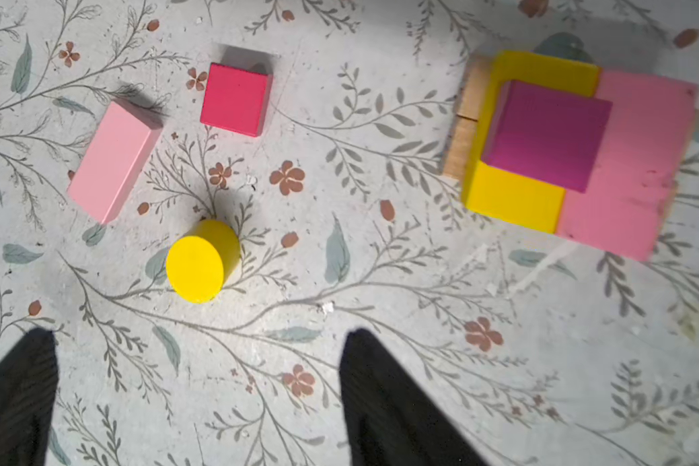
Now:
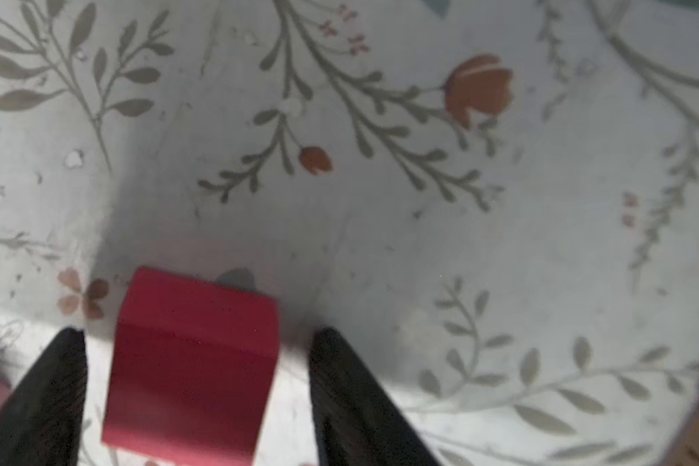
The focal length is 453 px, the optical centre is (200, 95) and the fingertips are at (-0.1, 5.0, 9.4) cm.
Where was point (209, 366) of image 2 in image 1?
[241, 95]
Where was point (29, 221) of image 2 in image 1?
[179, 47]
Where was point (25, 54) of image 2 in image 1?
out of view
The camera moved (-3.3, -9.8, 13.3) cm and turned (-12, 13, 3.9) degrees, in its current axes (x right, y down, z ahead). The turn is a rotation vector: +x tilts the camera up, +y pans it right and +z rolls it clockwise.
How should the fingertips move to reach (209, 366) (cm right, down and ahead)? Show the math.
Same point in image 1: (241, 95)
Lens distortion: small
Without the rotation = (241, 95) rotated by (12, -13, -3.9) degrees = (134, -1)
Parallax in y = -1 - 366 = -367 px
Pixels from centre = -1 - 95 = -96 px
Depth = (focal length · move down - pixels from centre · move ahead) / parallax = (453 · (-9.8) - (-96) · 13.3) / (-367) = (-4439.4 - (-1276.8)) / (-367) = -3162.6 / (-367) = 8.6 cm
Right of the camera ≈ 0.2 cm
Down from the camera ≈ 4.8 cm
Offset = (right, down, depth) - fingertips = (0.2, 4.8, 8.6) - (-0.1, 5.0, 9.4) = (0.3, -0.2, -0.8) cm
Would closing now pinch that exact spot? yes
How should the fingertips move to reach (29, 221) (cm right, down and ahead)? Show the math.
Same point in image 1: (179, 47)
Lens distortion: small
Without the rotation = (179, 47) rotated by (12, -13, -3.9) degrees = (62, -51)
Parallax in y = -51 - 221 = -272 px
Pixels from centre = -51 - 95 = -146 px
Depth = (focal length · move down - pixels from centre · move ahead) / parallax = (453 · (-9.8) - (-146) · 13.3) / (-272) = (-4439.4 - (-1941.8)) / (-272) = -2497.6 / (-272) = 9.2 cm
Right of the camera ≈ -3.5 cm
Down from the camera ≈ 2.4 cm
Offset = (right, down, depth) - fingertips = (-3.5, 2.4, 9.2) - (-0.1, 5.0, 9.4) = (-3.4, -2.6, -0.2) cm
Would closing now pinch that exact spot? no
